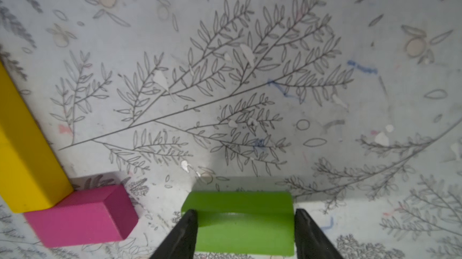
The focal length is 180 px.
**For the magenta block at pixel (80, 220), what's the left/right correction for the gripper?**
left by 9.9 cm

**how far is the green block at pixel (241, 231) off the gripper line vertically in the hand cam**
down by 0.6 cm

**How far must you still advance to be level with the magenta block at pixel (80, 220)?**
approx. 0.6 cm

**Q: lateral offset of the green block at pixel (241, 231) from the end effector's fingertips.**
left by 0.3 cm

